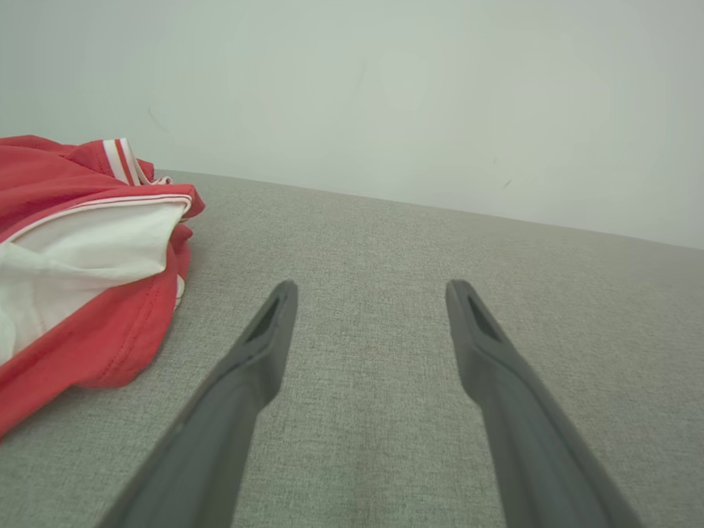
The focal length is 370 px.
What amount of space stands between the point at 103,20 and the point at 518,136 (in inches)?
26.21

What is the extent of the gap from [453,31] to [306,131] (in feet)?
0.876

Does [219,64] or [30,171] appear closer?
[30,171]

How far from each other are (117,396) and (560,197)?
0.708m

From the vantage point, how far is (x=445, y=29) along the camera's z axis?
0.548 metres

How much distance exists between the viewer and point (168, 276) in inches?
9.61

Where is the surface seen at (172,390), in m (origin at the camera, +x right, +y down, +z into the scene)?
(-0.099, 0.070, 0.204)

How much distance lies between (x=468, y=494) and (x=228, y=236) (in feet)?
0.903

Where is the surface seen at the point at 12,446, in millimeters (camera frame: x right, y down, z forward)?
(-163, 87, 172)

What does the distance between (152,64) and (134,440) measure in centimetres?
60.5

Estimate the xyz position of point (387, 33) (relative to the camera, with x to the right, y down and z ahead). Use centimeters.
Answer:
(5.3, -34.0, 55.5)

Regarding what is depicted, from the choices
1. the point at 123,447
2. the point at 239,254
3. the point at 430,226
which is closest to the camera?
the point at 123,447

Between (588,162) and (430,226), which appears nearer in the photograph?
(430,226)

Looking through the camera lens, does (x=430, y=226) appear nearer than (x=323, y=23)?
Yes

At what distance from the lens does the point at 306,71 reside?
0.585 metres

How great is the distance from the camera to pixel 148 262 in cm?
22.3

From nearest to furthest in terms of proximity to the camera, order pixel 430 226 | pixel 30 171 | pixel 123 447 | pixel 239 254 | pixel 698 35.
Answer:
pixel 123 447 < pixel 30 171 < pixel 239 254 < pixel 430 226 < pixel 698 35

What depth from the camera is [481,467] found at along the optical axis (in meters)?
0.186

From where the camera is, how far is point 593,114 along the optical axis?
23.12 inches

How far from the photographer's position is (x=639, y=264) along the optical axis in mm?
407

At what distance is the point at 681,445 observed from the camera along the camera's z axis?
206mm

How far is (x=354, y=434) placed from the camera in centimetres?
19.5

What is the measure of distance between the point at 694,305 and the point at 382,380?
33.7cm
